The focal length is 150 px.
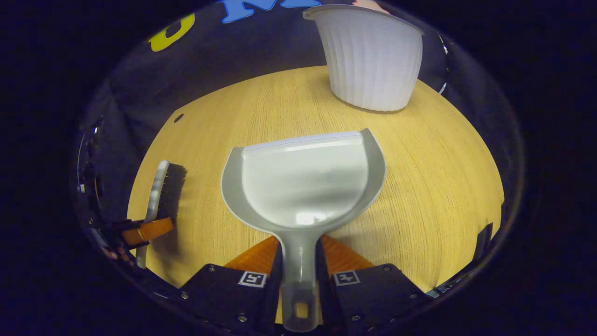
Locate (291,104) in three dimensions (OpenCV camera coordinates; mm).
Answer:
(-17, -156, 276)

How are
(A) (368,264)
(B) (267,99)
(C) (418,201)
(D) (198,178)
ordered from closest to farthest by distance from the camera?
(A) (368,264)
(C) (418,201)
(D) (198,178)
(B) (267,99)

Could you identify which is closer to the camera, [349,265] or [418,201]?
[349,265]

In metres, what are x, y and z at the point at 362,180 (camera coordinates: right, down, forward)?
(0.074, 0.011, 0.164)

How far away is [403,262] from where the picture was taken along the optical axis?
10.9cm

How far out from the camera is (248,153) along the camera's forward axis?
0.20 metres

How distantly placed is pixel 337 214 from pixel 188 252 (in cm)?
23.8

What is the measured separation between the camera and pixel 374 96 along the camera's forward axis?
192 millimetres

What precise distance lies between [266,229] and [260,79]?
1.626ft

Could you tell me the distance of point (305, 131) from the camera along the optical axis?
0.751ft

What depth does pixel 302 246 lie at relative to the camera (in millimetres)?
116

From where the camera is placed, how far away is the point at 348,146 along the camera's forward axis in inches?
7.21

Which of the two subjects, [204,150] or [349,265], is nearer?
[349,265]

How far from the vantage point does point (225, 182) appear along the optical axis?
0.542 ft

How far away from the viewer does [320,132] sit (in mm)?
223

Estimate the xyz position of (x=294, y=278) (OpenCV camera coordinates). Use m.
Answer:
(-0.005, 0.099, 0.092)

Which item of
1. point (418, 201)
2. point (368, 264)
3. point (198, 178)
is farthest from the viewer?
point (198, 178)

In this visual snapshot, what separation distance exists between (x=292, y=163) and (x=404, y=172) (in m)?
0.15

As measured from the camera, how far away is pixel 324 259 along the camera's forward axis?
0.09 metres

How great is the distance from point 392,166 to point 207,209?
0.894ft

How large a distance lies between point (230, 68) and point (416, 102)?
0.59 m

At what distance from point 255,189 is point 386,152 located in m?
0.19
